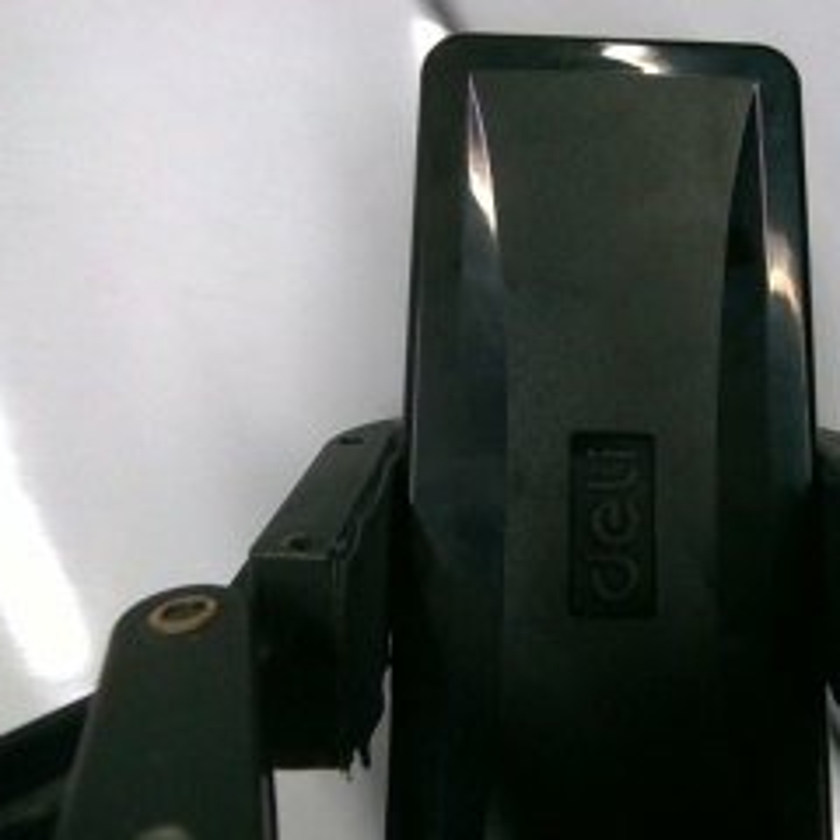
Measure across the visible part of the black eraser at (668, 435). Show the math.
True span: about 4.1 cm
Edge pixels: (411, 435), (810, 435)
Span in pixels = 810 - 411 = 399 px
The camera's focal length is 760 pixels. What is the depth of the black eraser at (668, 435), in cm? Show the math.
Depth = focal length * true span / span in pixels = 760 * 4.1 / 399 = 7.8 cm
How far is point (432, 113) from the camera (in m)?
0.082
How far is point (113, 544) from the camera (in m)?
0.107
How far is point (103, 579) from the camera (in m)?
0.106
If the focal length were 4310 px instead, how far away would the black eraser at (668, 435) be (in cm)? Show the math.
Depth = focal length * true span / span in pixels = 4310 * 4.1 / 399 = 44.3 cm
